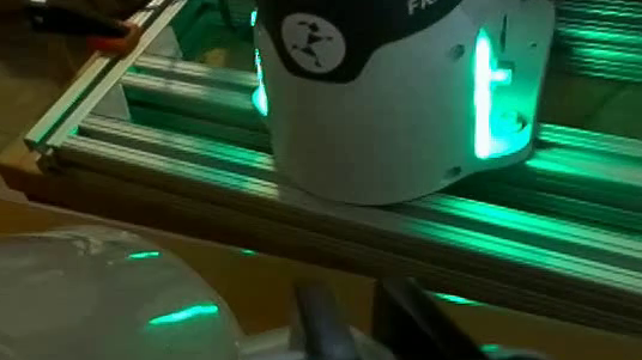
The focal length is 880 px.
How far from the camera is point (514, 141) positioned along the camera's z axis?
0.535 m

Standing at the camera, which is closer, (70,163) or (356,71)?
(356,71)

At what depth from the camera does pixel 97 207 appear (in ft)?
2.096

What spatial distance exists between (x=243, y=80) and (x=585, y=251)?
0.895ft

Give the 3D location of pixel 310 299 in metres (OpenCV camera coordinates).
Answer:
(-0.002, 0.022, 0.161)

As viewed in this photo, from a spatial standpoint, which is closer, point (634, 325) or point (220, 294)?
point (220, 294)

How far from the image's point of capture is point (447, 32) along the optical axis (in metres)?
0.474

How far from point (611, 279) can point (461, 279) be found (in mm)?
80

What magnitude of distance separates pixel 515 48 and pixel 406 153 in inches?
5.06

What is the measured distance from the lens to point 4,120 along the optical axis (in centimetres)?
207.5

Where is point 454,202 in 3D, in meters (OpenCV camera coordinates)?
(0.076, 0.014, 0.523)

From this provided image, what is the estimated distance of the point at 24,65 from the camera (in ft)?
7.328

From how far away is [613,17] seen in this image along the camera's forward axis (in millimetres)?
628

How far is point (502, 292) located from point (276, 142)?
16.2 centimetres

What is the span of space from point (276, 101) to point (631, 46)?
24.9 cm

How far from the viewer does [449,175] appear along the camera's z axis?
1.730ft

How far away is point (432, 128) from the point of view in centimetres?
50.3

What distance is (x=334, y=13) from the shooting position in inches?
17.76

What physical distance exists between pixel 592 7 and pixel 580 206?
179 millimetres

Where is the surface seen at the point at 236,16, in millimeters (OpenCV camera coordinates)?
(-70, -134, 726)

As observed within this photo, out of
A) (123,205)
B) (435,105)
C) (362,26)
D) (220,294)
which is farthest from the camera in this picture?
(123,205)

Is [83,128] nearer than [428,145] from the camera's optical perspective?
No

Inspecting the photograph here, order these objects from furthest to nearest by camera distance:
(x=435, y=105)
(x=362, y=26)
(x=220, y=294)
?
(x=435, y=105) → (x=362, y=26) → (x=220, y=294)
